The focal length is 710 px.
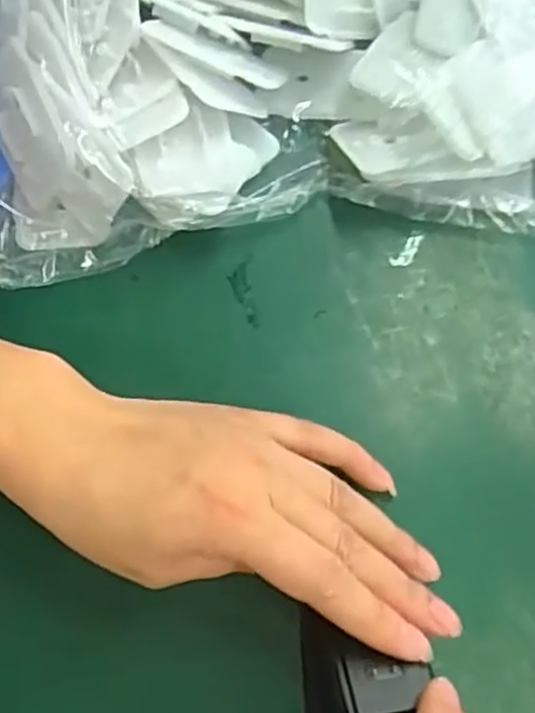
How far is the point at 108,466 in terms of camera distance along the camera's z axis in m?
0.235

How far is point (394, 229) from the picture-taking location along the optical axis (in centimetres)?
32.8

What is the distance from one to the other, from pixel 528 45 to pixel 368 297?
0.416ft

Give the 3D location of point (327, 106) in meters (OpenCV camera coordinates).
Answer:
(0.027, -0.118, 0.331)

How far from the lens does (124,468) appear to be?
0.234 metres

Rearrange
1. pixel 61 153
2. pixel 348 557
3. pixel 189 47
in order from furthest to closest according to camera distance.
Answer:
pixel 189 47
pixel 61 153
pixel 348 557

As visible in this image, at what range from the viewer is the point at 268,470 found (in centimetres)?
24.6

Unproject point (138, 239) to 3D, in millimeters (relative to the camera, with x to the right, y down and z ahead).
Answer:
(-60, -54, 318)

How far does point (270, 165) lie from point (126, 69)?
0.080 meters

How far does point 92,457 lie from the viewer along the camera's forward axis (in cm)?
23.6

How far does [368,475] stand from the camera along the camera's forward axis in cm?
28.7

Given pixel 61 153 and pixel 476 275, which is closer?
pixel 61 153

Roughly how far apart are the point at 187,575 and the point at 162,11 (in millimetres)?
251

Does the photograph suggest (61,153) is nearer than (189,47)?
Yes

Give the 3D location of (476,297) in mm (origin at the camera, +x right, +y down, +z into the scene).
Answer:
(91, -27, 321)

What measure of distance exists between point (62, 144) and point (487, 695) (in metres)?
0.273

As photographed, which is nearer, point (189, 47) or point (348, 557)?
point (348, 557)

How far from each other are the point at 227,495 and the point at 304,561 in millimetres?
33

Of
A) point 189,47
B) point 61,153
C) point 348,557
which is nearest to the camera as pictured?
point 348,557

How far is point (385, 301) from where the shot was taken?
0.321 metres

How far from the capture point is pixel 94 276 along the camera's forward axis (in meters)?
0.315

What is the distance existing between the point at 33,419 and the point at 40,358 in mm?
27

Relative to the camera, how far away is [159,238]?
1.063ft
